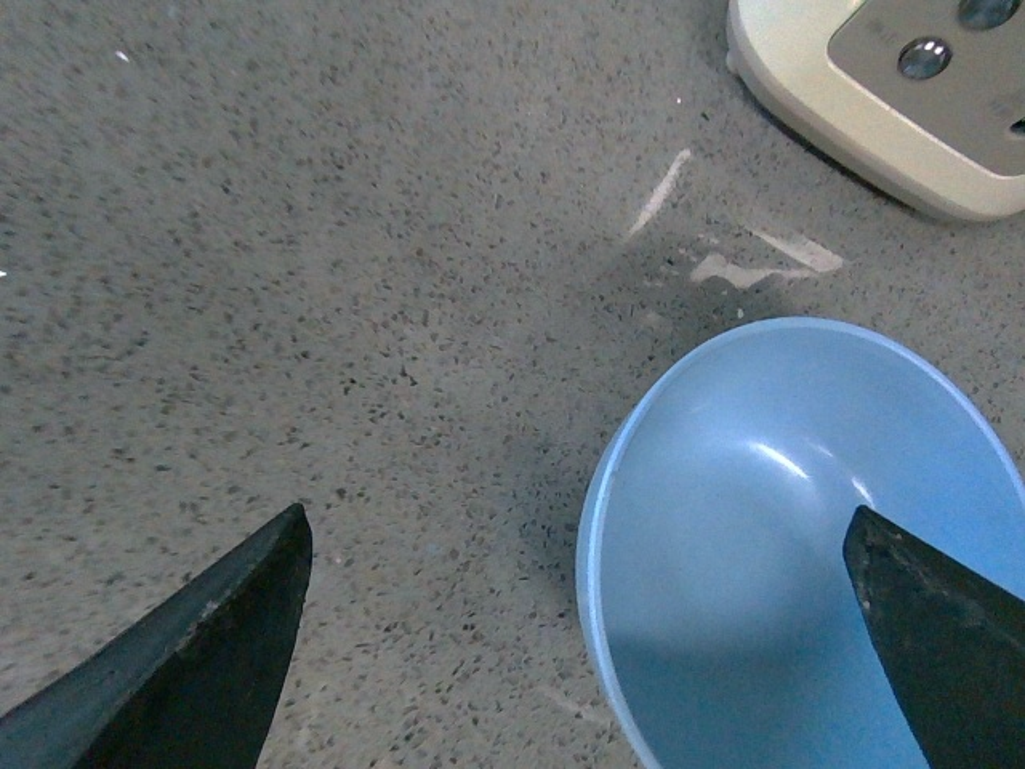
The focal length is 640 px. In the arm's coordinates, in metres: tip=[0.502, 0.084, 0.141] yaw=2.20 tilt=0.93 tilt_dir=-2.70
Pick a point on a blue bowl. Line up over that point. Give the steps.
Blue bowl: pixel (734, 657)
Where the gripper would land: (454, 584)
Offset right in the picture ~ 0.087 m
Offset up in the picture ~ -0.019 m
Picture right, in the arm's axes = (cos(yaw), sin(yaw)) = (cos(2.20), sin(2.20)) = (-0.589, 0.808)
Picture up, in the arm's axes = (-sin(yaw), cos(yaw)) = (-0.808, -0.589)
Move = offset right * picture right + offset up * picture up = 0.087 * (-0.589, 0.808) + (-0.019) * (-0.808, -0.589) = (-0.036, 0.081) m
Target = tip + move = (0.502, 0.084) + (-0.036, 0.081) = (0.466, 0.165) m
Length of the move = sqrt((-0.036)**2 + 0.081**2) = 0.089 m
Lined up already (within 0.02 m)? 0.089 >= 0.02, so no
